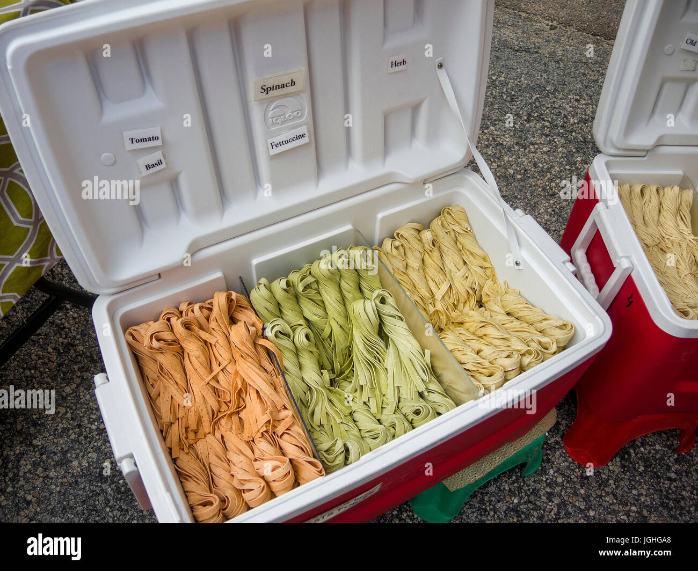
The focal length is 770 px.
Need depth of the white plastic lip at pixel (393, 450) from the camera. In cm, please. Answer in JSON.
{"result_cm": 95.3}
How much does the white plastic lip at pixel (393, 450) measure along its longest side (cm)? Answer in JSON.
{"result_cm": 63.6}
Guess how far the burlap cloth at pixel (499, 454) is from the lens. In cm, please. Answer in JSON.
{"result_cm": 122.3}
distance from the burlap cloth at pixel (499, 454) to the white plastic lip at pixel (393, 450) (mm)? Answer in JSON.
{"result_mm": 333}
